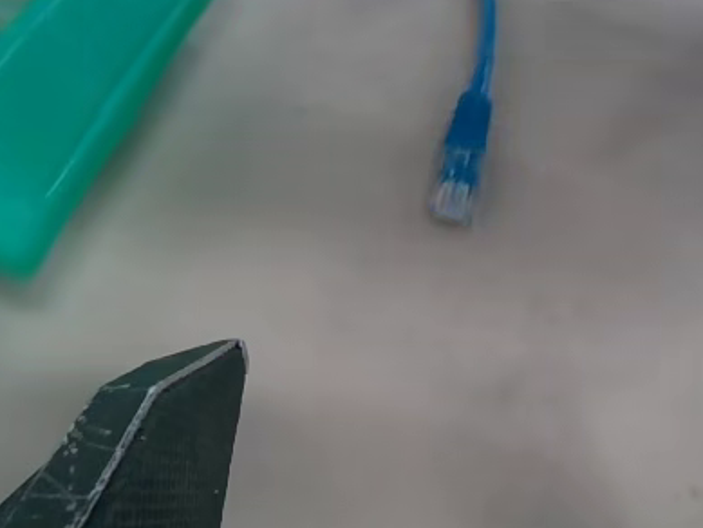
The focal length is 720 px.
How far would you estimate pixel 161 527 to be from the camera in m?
0.07

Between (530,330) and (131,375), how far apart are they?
0.315 feet

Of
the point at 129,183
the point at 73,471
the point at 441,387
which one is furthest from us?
the point at 129,183

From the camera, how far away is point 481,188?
0.18 metres

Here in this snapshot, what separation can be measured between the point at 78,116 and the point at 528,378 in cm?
11.1

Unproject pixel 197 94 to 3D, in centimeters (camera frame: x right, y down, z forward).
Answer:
(-4.1, -4.6, 20.4)

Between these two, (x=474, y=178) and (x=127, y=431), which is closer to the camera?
(x=127, y=431)

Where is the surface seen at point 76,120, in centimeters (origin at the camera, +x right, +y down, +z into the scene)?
(-5.8, -3.0, 16.0)

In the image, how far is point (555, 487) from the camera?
0.431 feet

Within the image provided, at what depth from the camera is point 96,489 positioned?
0.06 m

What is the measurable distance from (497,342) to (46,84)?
0.11 m

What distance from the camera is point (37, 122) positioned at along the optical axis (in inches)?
6.03

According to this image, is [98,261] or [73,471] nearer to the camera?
[73,471]

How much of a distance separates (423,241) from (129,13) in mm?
86

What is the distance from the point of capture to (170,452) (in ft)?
0.25

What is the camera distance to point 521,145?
18.7 cm

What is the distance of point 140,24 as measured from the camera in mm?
177

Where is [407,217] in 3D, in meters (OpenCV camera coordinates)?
(0.014, -0.011, 0.174)

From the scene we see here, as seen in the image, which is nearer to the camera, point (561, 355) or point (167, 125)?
point (561, 355)

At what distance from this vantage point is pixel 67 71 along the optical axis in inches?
6.32

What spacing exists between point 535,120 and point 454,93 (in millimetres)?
24

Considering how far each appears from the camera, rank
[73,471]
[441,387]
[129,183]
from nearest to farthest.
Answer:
[73,471]
[441,387]
[129,183]

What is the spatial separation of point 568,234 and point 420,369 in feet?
0.17
